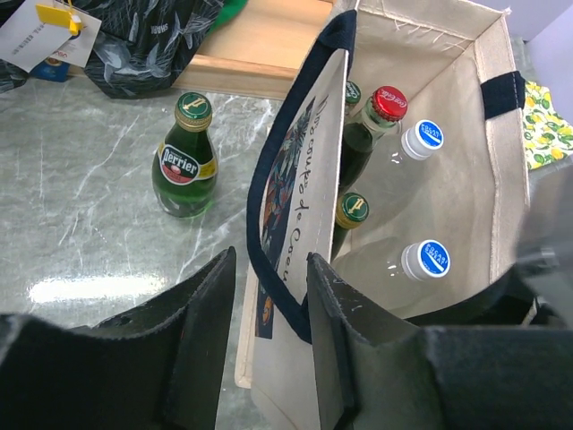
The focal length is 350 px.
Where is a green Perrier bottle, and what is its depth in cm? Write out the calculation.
Location: (183, 170)
Endpoints: (156, 154), (215, 154)
Size in pixels = 215 - 156 = 59 px
Actual size ≈ 5.5 cm
Depth = focal length × actual size / size in pixels = 350 × 5.5 / 59 = 32.6 cm
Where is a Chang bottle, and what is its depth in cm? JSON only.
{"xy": [385, 107], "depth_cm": 24.7}
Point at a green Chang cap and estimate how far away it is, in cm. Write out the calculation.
Location: (193, 112)
Endpoints: (193, 92), (193, 131)
Size in pixels = 131 - 92 = 39 px
Actual size ≈ 2.9 cm
Depth = focal length × actual size / size in pixels = 350 × 2.9 / 39 = 26.0 cm
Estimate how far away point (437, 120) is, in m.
0.355
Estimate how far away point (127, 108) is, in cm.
45.0
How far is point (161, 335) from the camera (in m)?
0.064
